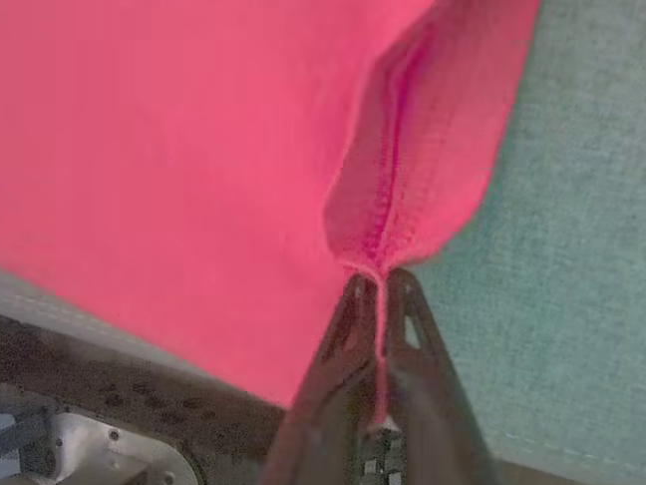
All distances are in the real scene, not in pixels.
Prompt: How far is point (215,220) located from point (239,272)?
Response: 1.8 cm

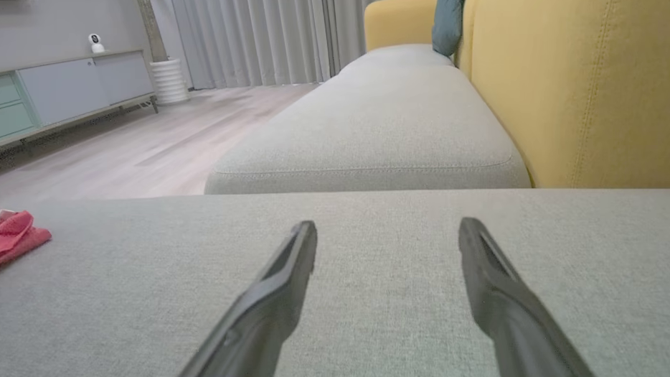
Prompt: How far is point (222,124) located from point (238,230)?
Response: 228.1 cm

